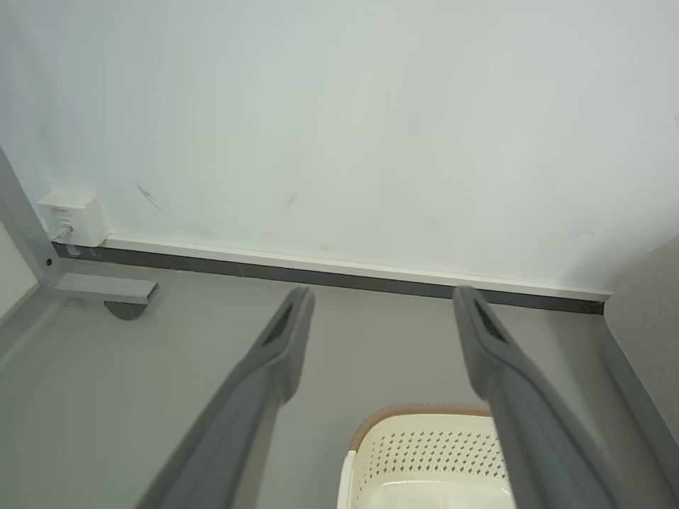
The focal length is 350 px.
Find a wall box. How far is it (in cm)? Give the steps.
Pixel: (71, 218)
Opposite edges: (71, 245), (74, 192)
Size in pixels = √((74 - 71)² + (245 - 192)²) = 53 px
True size ≈ 10.5 cm
Distance from the camera = focal length · true size / size in pixels = 350 · 10.5 / 53 = 69.3 cm
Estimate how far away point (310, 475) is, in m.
0.488
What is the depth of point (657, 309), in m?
0.535
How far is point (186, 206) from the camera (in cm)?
67.0
